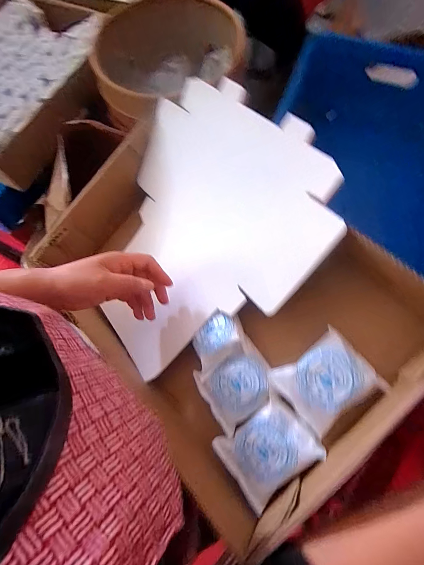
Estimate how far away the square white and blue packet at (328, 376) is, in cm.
32.8
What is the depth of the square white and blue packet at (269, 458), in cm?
32.9
